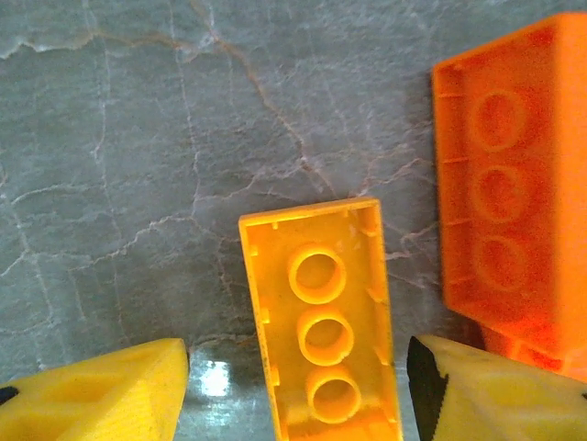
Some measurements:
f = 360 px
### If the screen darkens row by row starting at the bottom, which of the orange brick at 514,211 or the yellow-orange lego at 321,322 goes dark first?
the yellow-orange lego

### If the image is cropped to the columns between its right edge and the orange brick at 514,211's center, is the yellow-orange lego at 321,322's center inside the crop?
no

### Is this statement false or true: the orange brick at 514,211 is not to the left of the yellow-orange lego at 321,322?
true

